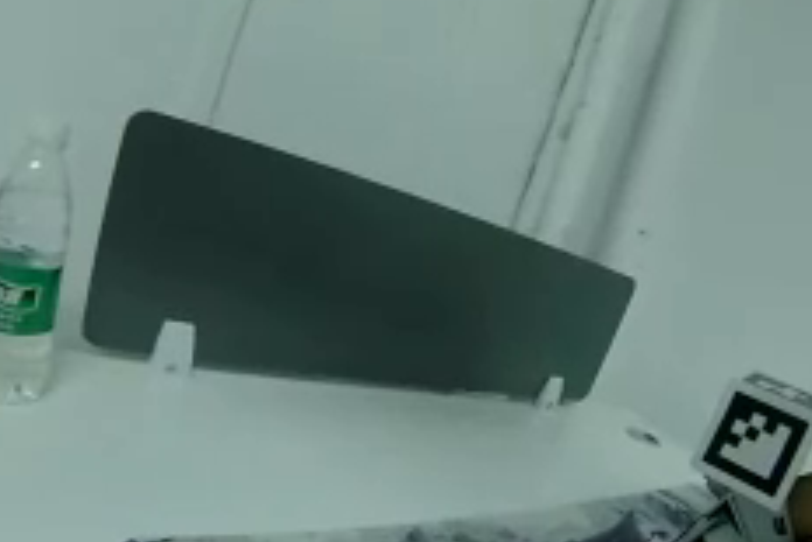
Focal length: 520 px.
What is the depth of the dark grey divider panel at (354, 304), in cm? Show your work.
True size ≈ 24.2 cm
Edges: (335, 382), (384, 185)
Size in pixels = √((384 - 335)² + (382 - 185)²) = 203 px
Depth = focal length · true size / size in pixels = 520 · 24.2 / 203 = 62.0 cm
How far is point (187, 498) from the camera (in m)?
0.358
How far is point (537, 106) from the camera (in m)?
0.795
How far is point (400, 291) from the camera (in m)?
0.635
